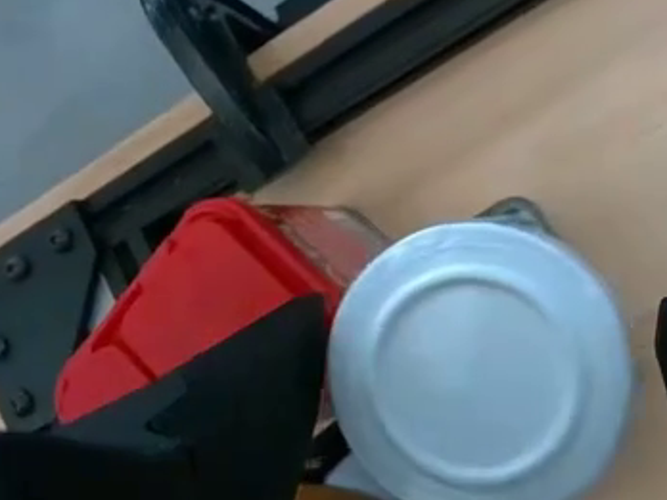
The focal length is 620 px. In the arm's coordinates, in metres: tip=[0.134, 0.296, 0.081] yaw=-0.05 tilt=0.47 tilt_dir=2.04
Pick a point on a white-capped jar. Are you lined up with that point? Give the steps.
White-capped jar: at (478, 370)
Spot straight below the gripper: (479, 327)
Error right in the picture ≈ 0.003 m
Error up in the picture ≈ -0.004 m
Picture right, in the arm's axes = (cos(yaw), sin(yaw)) = (cos(-0.05), sin(-0.05)) = (0.999, -0.050)
Picture up, in the arm's axes = (-sin(yaw), cos(yaw)) = (0.050, 0.999)
Move = error right × picture right + error up × picture up = 0.003 × (0.999, -0.050) + (-0.004) × (0.050, 0.999) = (0.003, -0.004) m
Goal = tip + move = (0.134, 0.296) + (0.003, -0.004) = (0.137, 0.292) m
Distance to move = √(0.003² + (-0.004)²) = 0.005 m
Lined up (within 0.02 m)? 0.005 < 0.02, so yes
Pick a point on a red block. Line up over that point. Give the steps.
Red block: at (186, 318)
Spot straight below the gripper: (479, 327)
Error right in the picture ≈ -0.060 m
Error up in the picture ≈ 0.000 m
Picture right, in the arm's axes = (cos(yaw), sin(yaw)) = (cos(-0.05), sin(-0.05)) = (0.999, -0.050)
Picture up, in the arm's axes = (-sin(yaw), cos(yaw)) = (0.050, 0.999)
Move = error right × picture right + error up × picture up = -0.060 × (0.999, -0.050) + 0.000 × (0.050, 0.999) = (-0.060, 0.003) m
Goal = tip + move = (0.134, 0.296) + (-0.060, 0.003) = (0.074, 0.299) m
Distance to move = √((-0.060)² + 0.003²) = 0.060 m
Lined up already (within 0.02 m)? 0.060 ≥ 0.02, so no
